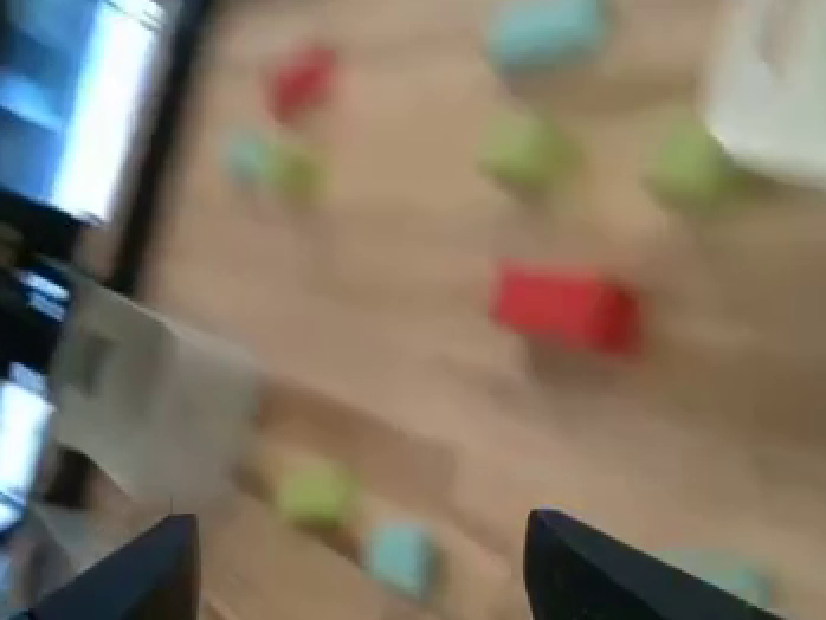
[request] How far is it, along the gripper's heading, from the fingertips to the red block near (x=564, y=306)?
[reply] 0.238 metres
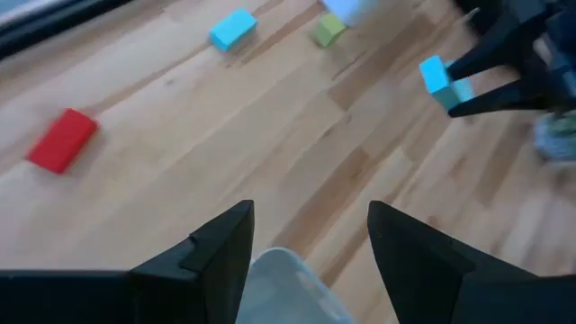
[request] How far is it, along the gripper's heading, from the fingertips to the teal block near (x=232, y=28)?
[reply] 0.306 metres
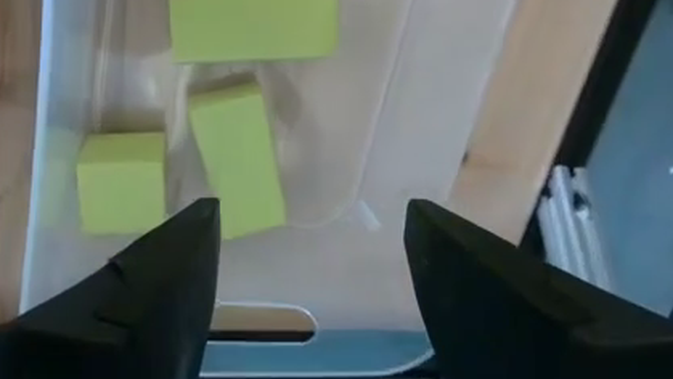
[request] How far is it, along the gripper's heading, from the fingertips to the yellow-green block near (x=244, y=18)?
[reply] 0.089 metres
